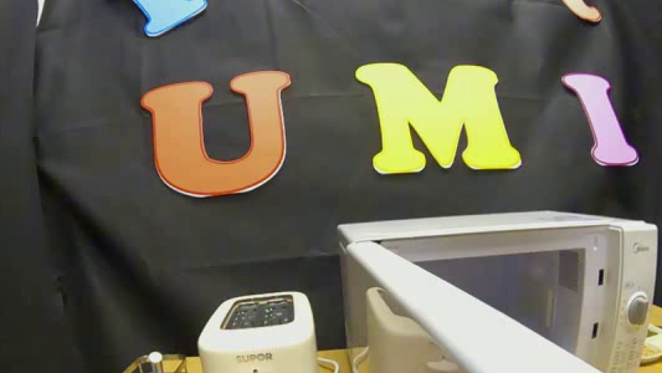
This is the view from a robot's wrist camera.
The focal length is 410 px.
Which is closest to the camera between point (563, 132) and point (247, 235)?
point (247, 235)
From this vantage point, how far off is point (186, 60)?
77.1 cm
Could you estimate how much farther point (384, 83) is from the camera than point (52, 271)?
20.4 cm
